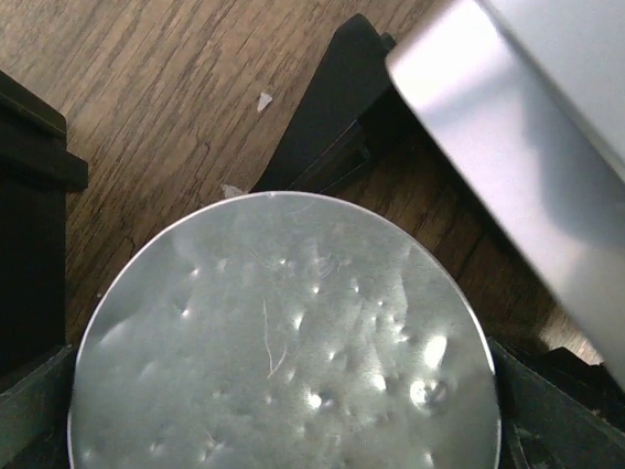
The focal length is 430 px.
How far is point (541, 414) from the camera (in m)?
0.07
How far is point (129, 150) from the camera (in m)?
0.16
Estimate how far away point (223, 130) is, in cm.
16.3
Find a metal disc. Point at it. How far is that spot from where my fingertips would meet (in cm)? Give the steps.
Where the fingertips would meet: pixel (281, 370), depth ≈ 9.5 cm
Metal disc: pixel (282, 334), depth ≈ 8.6 cm
Ahead = object depth - fingertip depth = 8.6 - 9.5 = -0.9 cm
Right of the fingertips ≈ 0.0 cm
Down from the fingertips ≈ -1.0 cm
Distance = √(ahead² + right² + down²) = √((-0.9)² + 0.0² + (-1.0)²) = 1.3 cm
